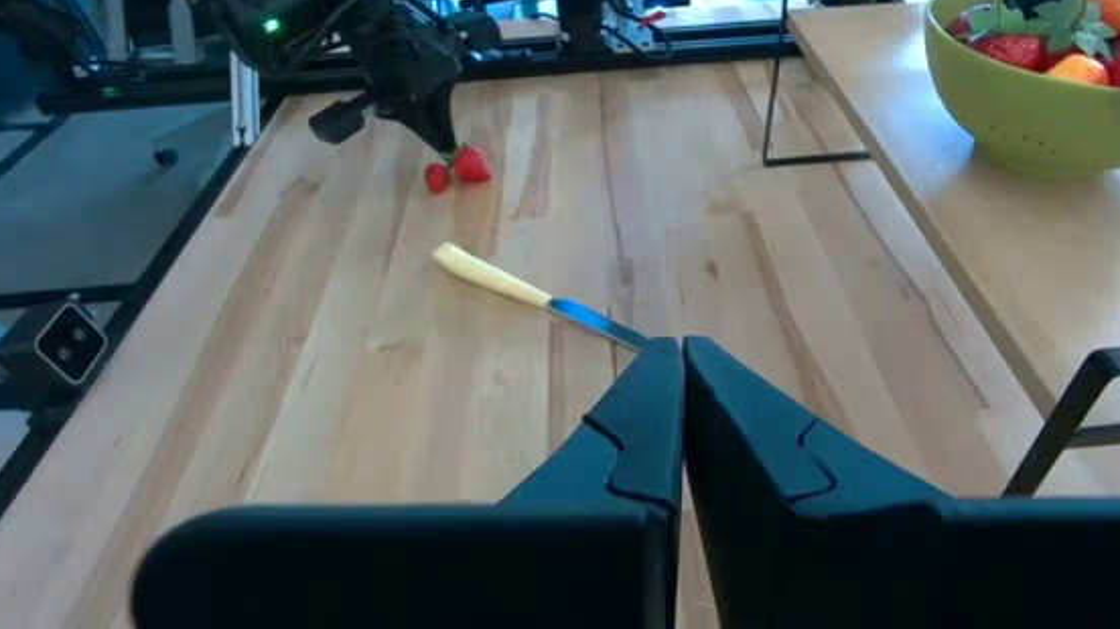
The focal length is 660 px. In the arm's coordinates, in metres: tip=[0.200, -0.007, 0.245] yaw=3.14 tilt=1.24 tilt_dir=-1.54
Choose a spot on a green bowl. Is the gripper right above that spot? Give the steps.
Green bowl: pixel (1070, 74)
Spot straight below the gripper: below the picture
Offset right in the picture ~ 0.177 m
Offset up in the picture ~ 0.198 m
Picture right, in the arm's axes = (cos(yaw), sin(yaw)) = (cos(3.14), sin(3.14)) = (-1.000, 0.002)
Picture up, in the arm's axes = (-sin(yaw), cos(yaw)) = (-0.002, -1.000)
Move = offset right * picture right + offset up * picture up = 0.177 * (-1.000, 0.002) + 0.198 * (-0.002, -1.000) = (-0.177, -0.198) m
New position = tip + move = (0.200, -0.007) + (-0.177, -0.198) = (0.023, -0.205) m
Length of the move = sqrt((-0.177)**2 + (-0.198)**2) = 0.266 m
Lined up (within 0.02 m)? 0.266 >= 0.02, so no
